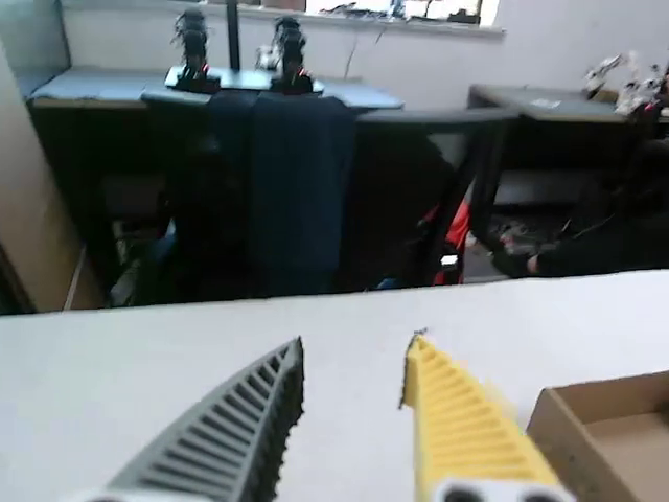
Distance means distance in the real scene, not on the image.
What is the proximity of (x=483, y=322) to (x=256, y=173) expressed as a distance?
1.184 feet

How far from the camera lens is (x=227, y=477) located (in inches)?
3.22

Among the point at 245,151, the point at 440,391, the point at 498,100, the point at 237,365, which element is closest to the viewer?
the point at 440,391

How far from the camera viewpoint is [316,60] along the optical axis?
2.304 m

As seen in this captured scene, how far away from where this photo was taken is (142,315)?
541mm

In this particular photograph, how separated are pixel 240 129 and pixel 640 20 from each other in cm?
273.5

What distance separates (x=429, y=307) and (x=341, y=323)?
11.4 centimetres

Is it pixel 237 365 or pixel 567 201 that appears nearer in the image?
pixel 237 365

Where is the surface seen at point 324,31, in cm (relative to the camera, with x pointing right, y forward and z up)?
(-5.7, 225.2, 105.3)

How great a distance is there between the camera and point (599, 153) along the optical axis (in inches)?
95.95

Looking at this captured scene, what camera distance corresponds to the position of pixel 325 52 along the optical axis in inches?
90.46

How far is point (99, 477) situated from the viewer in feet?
1.189

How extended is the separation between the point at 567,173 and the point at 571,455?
2.452 meters

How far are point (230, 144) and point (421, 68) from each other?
1.998 meters

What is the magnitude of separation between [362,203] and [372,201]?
2.1 cm

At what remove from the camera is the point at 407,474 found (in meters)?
0.373

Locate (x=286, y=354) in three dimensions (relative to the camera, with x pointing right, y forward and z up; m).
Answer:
(-0.012, 0.117, -0.025)

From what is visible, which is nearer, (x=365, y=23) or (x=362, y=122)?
(x=362, y=122)

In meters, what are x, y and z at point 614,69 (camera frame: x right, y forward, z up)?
(1.302, 2.217, 0.863)

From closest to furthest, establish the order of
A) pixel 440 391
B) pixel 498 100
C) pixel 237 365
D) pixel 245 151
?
pixel 440 391 → pixel 237 365 → pixel 245 151 → pixel 498 100

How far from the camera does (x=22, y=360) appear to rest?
1.535 ft

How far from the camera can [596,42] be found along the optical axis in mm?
2497

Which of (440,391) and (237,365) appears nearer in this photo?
(440,391)
